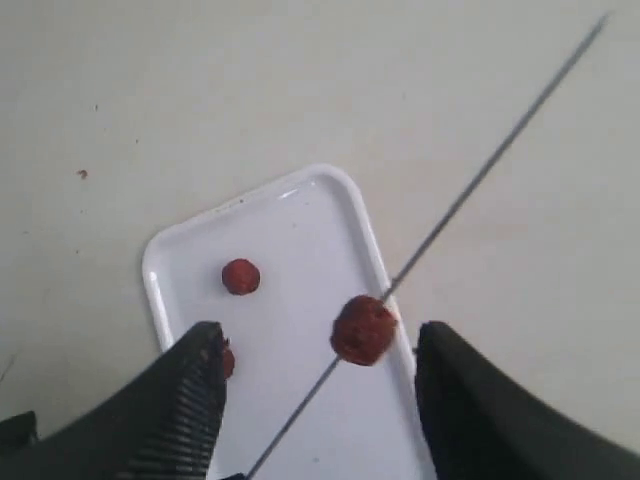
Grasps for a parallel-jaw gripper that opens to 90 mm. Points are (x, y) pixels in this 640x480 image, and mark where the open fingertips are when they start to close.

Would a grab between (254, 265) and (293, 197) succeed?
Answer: No

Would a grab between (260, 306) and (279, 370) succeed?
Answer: No

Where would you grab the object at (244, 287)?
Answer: [[239, 243], [254, 306]]

